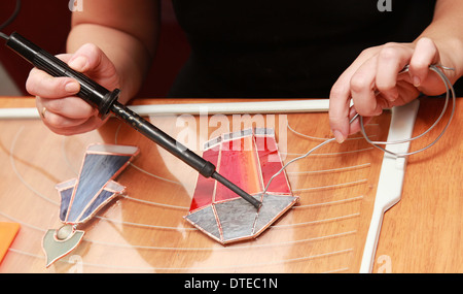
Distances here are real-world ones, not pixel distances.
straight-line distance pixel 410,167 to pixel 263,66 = 26.8 centimetres.
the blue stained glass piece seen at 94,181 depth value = 66.9 centimetres.
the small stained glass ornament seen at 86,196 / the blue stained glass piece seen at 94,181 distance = 2.0 centimetres.
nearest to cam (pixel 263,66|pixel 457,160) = Pixel 457,160.
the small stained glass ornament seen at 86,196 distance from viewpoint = 65.7 centimetres.
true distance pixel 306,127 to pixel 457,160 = 15.1 centimetres.
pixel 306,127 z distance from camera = 68.4 centimetres.
